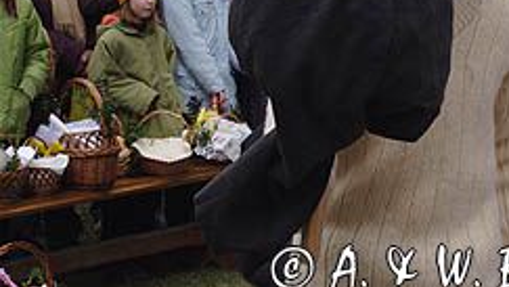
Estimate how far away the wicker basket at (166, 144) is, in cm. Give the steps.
Edges: (164, 109), (164, 175)
True size: about 25.6 cm
Apparent size = 175 - 109 = 66 px
Focal length: about 2750 px
Depth = focal length * true size / apparent size = 2750 * 25.6 / 66 = 1066.7 cm
